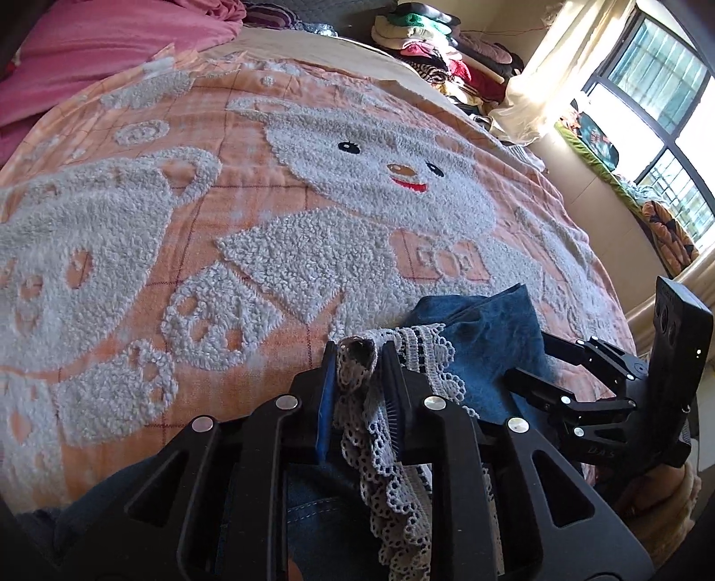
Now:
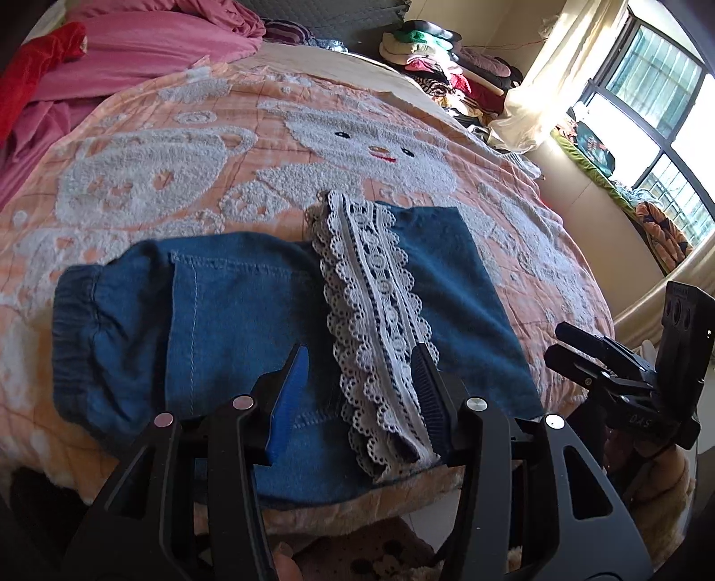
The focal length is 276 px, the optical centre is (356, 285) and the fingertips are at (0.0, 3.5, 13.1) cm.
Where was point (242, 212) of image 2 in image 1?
[202, 347]
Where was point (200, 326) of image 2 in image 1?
out of view
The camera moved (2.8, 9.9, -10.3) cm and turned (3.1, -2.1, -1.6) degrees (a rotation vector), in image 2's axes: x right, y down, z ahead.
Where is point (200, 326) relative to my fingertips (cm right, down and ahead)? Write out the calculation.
In image 1: out of view, so can't triangulate
Depth ≈ 12.1 cm
Right of the camera ≈ -7.8 cm
Down from the camera ≈ 2.1 cm
From the fingertips = (right, down, depth) - fingertips = (-7.8, 2.1, 12.1) - (0.0, 3.5, 13.1) = (-7.8, -1.4, -1.0) cm
Would closing now pinch that exact spot? no
